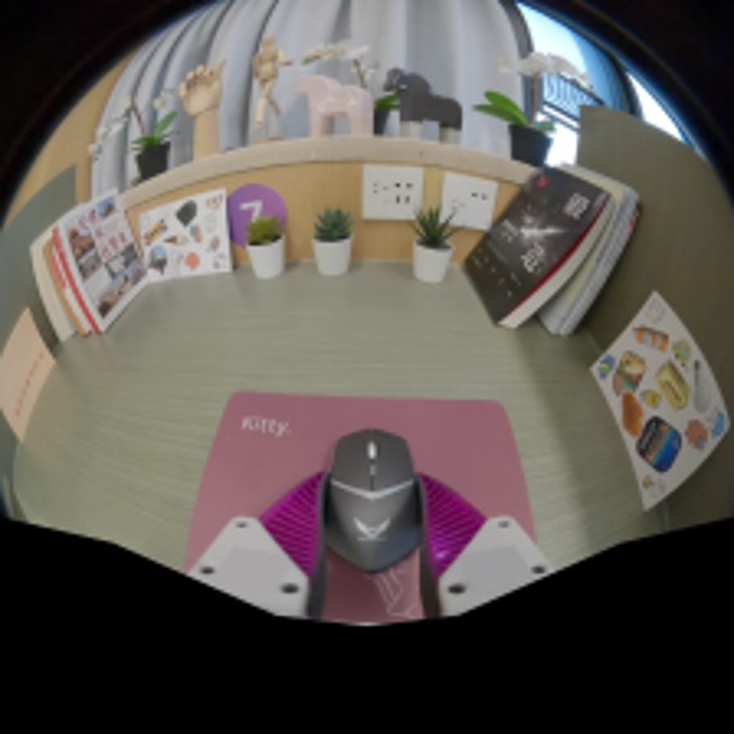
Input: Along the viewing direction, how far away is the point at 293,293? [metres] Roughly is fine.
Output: 0.39 metres
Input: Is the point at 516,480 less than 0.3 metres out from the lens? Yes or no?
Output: yes
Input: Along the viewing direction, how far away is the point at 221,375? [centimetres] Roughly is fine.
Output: 27 centimetres
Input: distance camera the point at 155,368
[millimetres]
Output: 279 millimetres
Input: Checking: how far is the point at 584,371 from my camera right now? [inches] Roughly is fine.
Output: 11 inches
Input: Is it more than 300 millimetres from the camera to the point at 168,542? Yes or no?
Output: no
